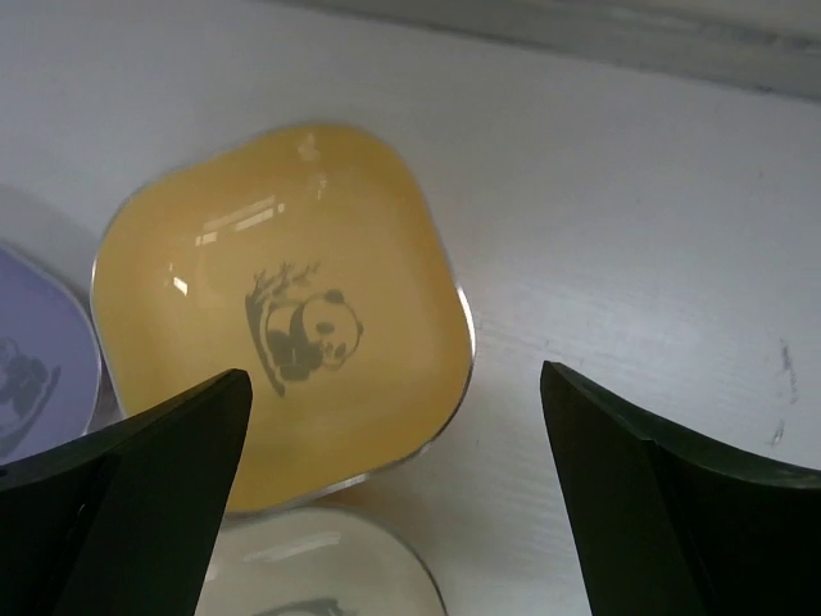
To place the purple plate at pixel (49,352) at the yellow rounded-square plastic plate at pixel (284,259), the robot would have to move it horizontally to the right in the image.
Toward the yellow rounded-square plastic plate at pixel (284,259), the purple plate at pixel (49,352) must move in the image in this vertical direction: up.
